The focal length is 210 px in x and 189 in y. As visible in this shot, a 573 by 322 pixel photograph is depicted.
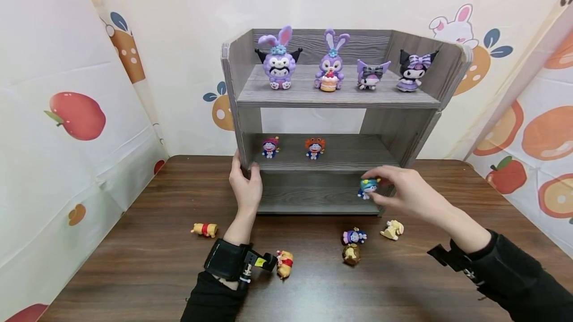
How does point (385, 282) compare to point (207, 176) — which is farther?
point (207, 176)

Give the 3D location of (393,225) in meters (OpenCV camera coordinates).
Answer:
(0.242, 0.161, 0.470)

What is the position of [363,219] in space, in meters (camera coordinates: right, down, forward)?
(0.189, 0.159, 0.509)

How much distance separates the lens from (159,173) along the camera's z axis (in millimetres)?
632

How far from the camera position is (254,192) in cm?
35.7

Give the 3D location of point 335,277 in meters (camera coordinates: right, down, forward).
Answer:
(0.093, 0.247, 0.399)

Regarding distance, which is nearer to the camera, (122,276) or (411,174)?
(411,174)

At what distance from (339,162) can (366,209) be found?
0.603 ft

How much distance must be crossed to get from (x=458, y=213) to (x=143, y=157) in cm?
67.2

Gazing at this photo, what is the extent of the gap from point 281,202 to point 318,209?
94mm

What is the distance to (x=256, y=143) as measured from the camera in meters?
0.47

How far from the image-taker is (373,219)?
1.663 ft

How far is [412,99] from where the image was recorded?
12.47 inches

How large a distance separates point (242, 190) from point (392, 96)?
29.7 centimetres

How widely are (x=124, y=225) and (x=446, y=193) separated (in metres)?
0.82

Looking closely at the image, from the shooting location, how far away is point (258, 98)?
0.32m

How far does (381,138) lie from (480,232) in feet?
0.92

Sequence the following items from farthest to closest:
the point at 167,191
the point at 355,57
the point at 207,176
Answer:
the point at 207,176
the point at 167,191
the point at 355,57

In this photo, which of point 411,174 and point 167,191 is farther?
point 167,191

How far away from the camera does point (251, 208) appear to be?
35.1 cm

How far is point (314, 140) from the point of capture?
0.41 metres

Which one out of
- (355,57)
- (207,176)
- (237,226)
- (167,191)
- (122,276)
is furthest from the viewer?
(207,176)

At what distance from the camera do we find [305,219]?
0.51 metres
